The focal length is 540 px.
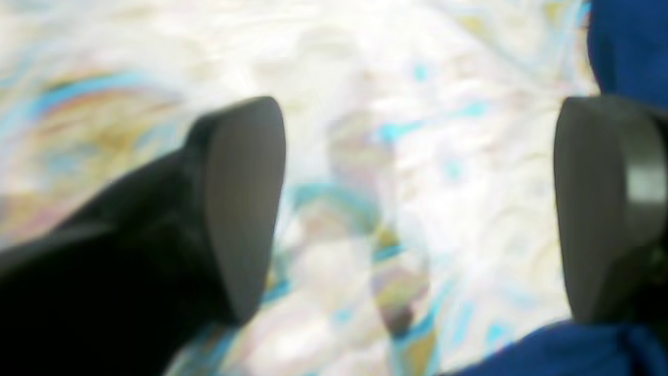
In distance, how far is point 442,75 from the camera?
23.4 cm

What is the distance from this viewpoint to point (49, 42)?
20.3 centimetres

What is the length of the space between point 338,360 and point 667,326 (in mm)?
146

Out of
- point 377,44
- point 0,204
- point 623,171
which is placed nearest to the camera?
point 623,171

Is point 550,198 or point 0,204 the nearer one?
point 0,204

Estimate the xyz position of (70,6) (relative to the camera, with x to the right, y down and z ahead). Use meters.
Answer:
(-0.091, -0.065, 0.207)

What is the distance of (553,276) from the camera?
23.0cm

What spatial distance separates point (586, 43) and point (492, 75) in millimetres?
62

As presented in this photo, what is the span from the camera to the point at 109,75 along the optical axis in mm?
205

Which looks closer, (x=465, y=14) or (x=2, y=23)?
(x=2, y=23)

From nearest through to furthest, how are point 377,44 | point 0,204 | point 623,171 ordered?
point 623,171 → point 0,204 → point 377,44

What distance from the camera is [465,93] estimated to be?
235 mm

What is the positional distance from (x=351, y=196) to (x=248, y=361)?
7.0cm

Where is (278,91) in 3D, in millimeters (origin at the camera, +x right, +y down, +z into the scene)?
(-21, -38, 217)

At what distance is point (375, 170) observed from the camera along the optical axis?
22.1 centimetres

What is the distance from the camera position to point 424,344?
0.213 metres

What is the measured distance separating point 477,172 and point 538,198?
0.033 m

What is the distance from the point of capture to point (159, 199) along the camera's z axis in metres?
0.080

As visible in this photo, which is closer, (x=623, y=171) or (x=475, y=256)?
(x=623, y=171)

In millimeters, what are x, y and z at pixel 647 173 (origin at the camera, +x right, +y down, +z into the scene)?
(44, -2, 69)

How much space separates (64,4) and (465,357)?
0.199m

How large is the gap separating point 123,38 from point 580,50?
0.672 feet

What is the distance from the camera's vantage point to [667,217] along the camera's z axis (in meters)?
0.068
